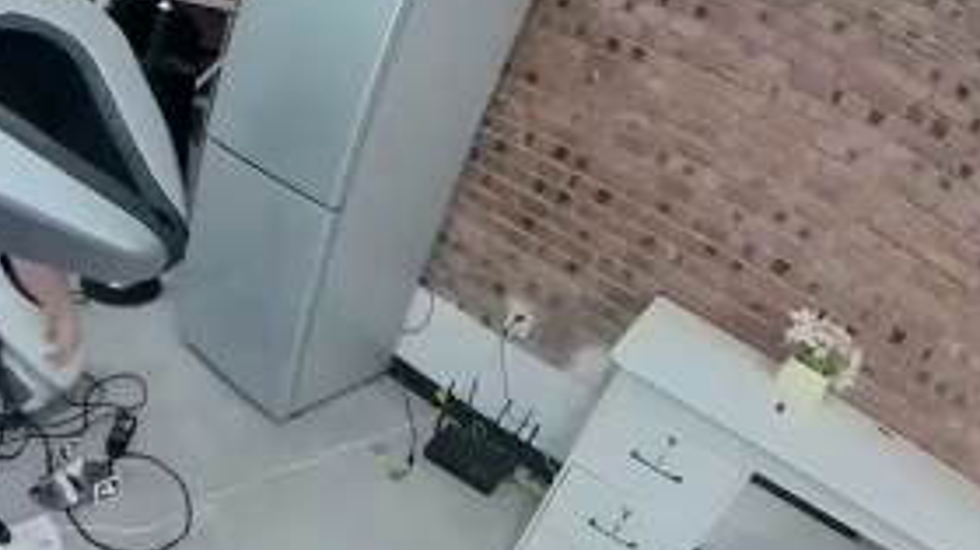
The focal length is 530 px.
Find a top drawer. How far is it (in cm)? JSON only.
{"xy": [638, 446], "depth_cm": 106.4}
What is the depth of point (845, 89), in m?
1.236
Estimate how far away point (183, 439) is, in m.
1.276
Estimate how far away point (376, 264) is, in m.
1.517
